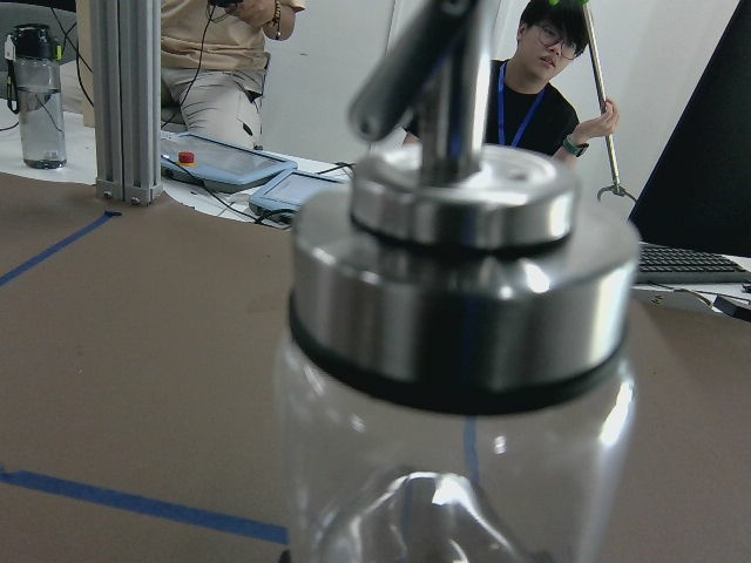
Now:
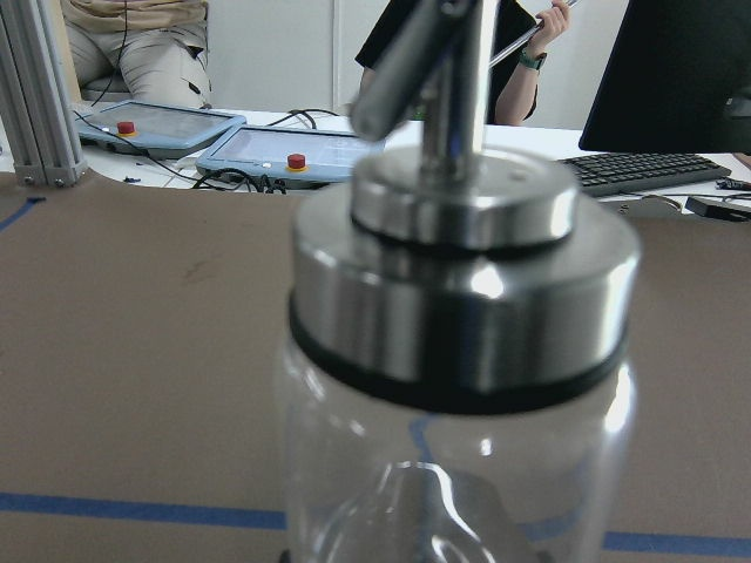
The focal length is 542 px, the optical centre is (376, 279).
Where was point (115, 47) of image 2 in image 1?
[178, 82]
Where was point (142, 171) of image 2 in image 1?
[197, 200]
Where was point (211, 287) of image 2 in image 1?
[275, 318]
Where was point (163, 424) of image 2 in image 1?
[233, 441]
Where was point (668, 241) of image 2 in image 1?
[704, 334]
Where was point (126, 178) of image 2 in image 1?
[181, 205]
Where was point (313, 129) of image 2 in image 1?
hidden
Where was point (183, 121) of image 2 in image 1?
[239, 158]
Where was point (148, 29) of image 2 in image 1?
[212, 70]
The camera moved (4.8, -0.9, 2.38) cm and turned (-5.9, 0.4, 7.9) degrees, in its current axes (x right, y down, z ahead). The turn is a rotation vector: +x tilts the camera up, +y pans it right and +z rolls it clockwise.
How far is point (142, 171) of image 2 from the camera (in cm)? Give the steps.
Same point in image 1: (197, 200)
Lens distortion: small
Without the rotation = (197, 200) rotated by (5.9, -0.4, -7.9) degrees = (176, 168)
Parallax in x = 176 - 142 = 34 px
Pixels from centre = 176 - 376 = -200 px
Depth = (focal length * move right - pixels from centre * move ahead) / parallax = (542 * 4.8 - (-200) * 2.38) / 34 = (2601.6 - (-476)) / 34 = 3077.6 / 34 = 90.5 cm
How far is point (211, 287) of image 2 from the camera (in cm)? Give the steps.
Same point in image 1: (275, 318)
Lens distortion: small
Without the rotation = (275, 318) rotated by (5.9, -0.4, -7.9) degrees = (274, 276)
Parallax in x = 274 - 211 = 63 px
Pixels from centre = 274 - 376 = -102 px
Depth = (focal length * move right - pixels from centre * move ahead) / parallax = (542 * 4.8 - (-102) * 2.38) / 63 = (2601.6 - (-242.76)) / 63 = 2844.36 / 63 = 45.1 cm
